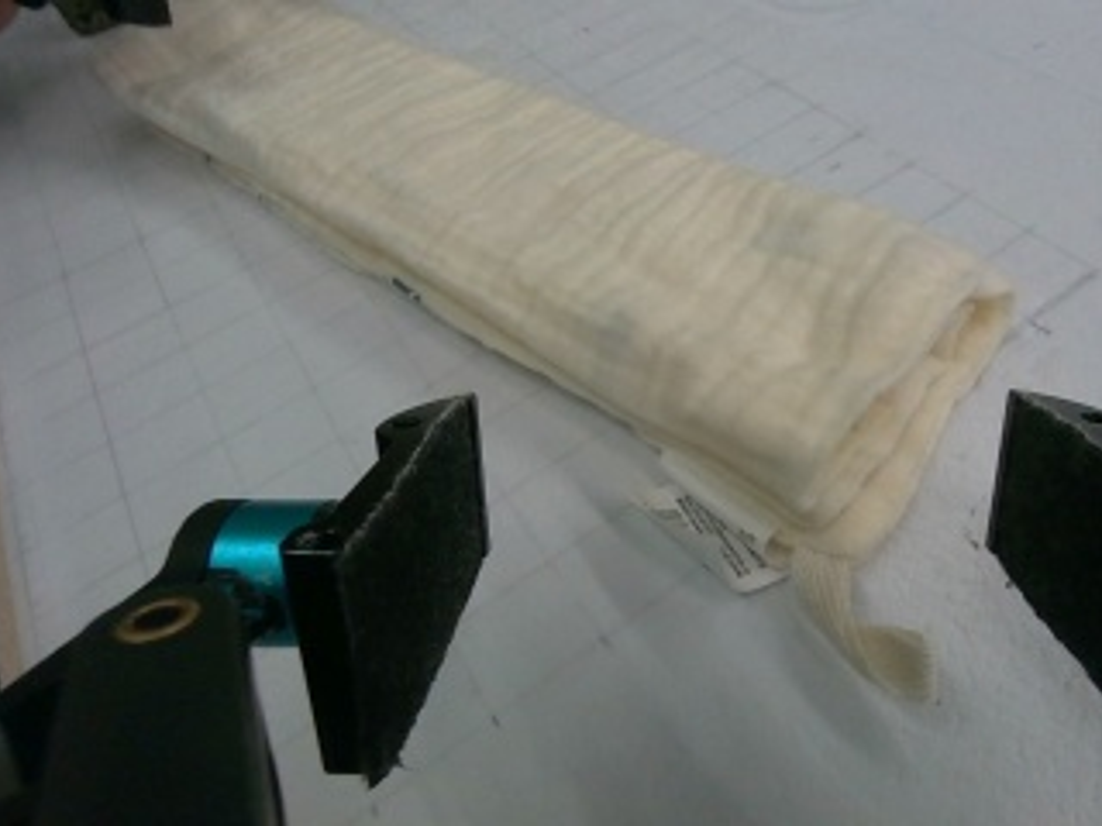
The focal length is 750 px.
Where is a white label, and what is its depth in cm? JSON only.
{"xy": [728, 548], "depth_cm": 14.7}
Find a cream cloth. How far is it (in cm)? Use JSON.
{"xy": [766, 318], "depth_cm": 14.3}
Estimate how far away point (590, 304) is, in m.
0.155
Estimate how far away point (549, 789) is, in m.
0.124
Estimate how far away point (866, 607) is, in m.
0.136
